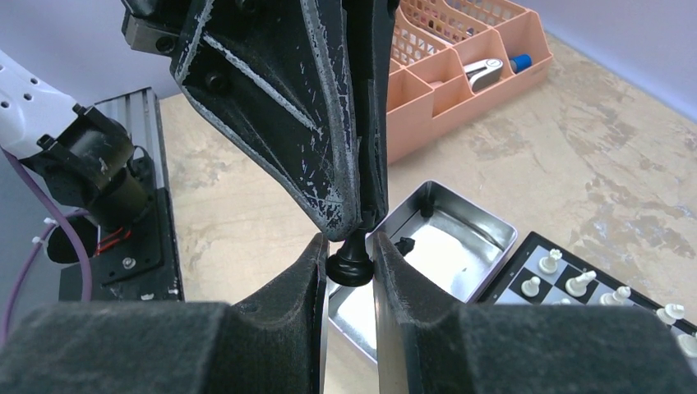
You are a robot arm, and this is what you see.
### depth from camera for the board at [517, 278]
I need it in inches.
14

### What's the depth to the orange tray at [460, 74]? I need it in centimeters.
50

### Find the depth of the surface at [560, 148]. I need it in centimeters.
48

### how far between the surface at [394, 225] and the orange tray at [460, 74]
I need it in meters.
0.25

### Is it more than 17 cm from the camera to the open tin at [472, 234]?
yes

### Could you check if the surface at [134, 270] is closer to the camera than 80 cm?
yes

